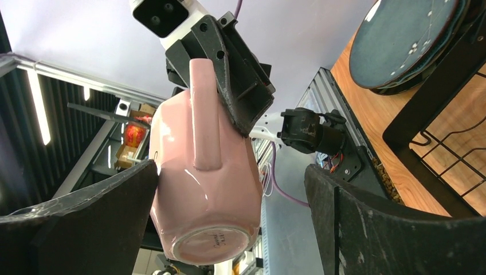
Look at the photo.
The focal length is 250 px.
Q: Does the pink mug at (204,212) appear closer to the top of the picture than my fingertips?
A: No.
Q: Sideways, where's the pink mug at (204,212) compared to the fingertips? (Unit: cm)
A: Approximately 1.2cm left.
